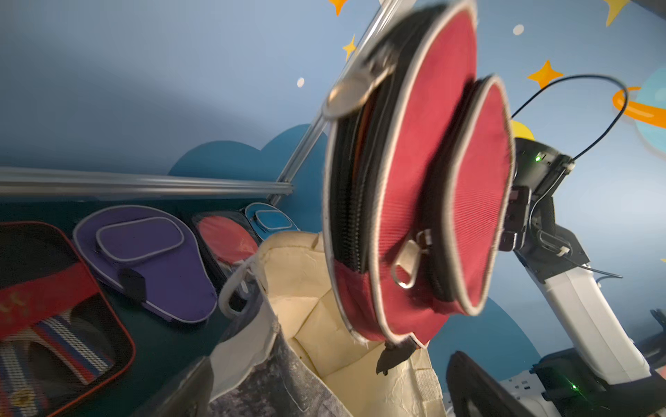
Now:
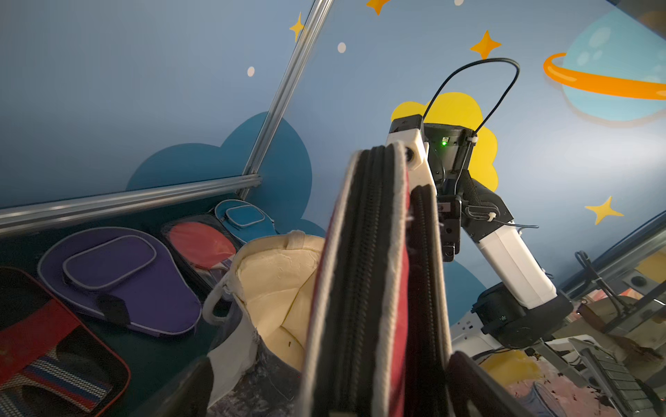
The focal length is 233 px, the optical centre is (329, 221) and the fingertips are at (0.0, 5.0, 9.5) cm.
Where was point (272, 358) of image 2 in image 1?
[290, 354]
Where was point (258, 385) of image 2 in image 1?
[268, 386]
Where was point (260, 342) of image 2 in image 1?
[279, 332]
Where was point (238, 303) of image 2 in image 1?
[260, 289]
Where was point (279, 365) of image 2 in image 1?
[296, 364]
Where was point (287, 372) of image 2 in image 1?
[304, 375]
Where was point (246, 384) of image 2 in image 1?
[253, 383]
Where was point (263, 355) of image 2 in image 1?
[280, 349]
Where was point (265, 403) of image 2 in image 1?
[273, 411]
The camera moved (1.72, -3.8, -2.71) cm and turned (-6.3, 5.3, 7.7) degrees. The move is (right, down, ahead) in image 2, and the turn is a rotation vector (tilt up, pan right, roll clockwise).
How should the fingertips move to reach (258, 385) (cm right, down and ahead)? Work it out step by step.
In image 1: (268, 386)
Lens distortion: small, but non-square pixels can throw off triangulation
Depth ≈ 24.1 cm
Right of the camera ≈ -7.3 cm
Down from the camera ≈ 15.8 cm
Offset = (right, down, depth) - fingertips = (-7.3, 15.8, 24.1) - (0.0, 5.0, 9.5) = (-7.3, 10.8, 14.6) cm
Between the fingers? no
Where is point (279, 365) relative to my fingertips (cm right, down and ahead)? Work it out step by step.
In image 1: (296, 364)
Lens distortion: small, but non-square pixels can throw off triangulation
Depth ≈ 22.2 cm
Right of the camera ≈ -4.8 cm
Down from the camera ≈ 12.8 cm
Offset = (right, down, depth) - fingertips = (-4.8, 12.8, 22.2) - (0.0, 5.0, 9.5) = (-4.8, 7.8, 12.7) cm
Between the fingers? no
